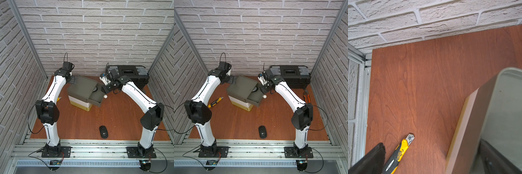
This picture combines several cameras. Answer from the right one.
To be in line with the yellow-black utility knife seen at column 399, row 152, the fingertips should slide 10 cm to the left.
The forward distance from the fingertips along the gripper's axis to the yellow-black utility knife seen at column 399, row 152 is 13 cm.
